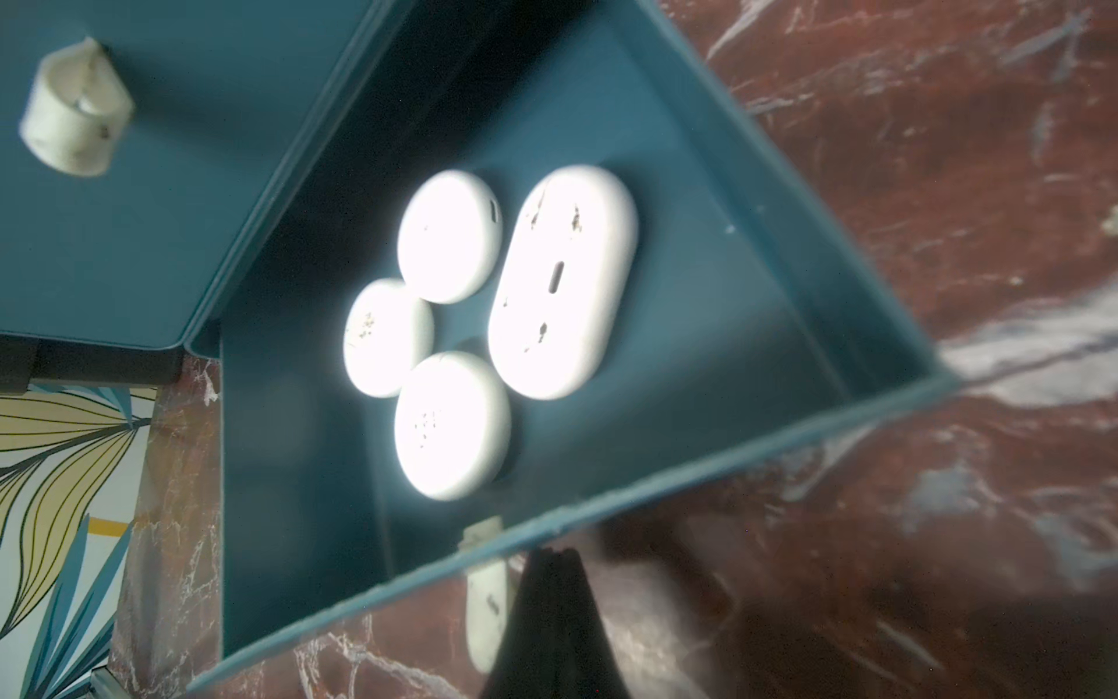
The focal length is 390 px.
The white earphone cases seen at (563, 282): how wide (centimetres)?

3.6 centimetres.

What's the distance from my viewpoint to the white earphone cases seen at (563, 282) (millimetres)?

108 millimetres.

